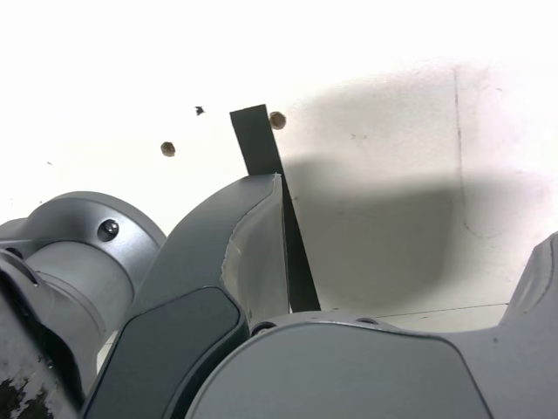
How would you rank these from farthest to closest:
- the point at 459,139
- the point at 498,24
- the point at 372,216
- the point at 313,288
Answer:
the point at 313,288
the point at 372,216
the point at 459,139
the point at 498,24

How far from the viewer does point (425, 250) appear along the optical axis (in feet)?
0.658

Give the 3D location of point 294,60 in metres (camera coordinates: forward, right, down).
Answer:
(0.164, 0.009, -0.072)

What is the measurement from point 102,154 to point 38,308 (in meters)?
0.090

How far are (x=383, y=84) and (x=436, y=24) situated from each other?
0.106 feet

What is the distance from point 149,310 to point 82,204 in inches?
6.21

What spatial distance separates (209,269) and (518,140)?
0.169m

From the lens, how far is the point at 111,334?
0.649 feet

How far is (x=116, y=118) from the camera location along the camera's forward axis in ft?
0.613

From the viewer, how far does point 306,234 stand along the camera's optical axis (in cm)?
20.5

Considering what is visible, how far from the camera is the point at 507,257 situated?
7.73 inches

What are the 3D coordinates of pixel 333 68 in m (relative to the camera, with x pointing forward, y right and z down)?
(0.163, 0.028, -0.068)

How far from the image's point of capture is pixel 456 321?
221mm

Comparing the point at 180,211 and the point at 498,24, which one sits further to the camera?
the point at 180,211

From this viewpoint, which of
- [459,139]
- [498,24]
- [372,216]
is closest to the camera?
[498,24]

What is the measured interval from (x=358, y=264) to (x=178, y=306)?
156mm

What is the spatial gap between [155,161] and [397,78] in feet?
0.446

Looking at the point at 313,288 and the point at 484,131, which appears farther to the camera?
the point at 313,288

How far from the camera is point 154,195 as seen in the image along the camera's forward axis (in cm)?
20.5

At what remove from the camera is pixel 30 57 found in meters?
0.178

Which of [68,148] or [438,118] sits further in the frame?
[68,148]

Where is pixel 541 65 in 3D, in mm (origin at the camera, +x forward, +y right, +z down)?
(153, 120, -65)

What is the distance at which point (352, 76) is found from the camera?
0.537 ft
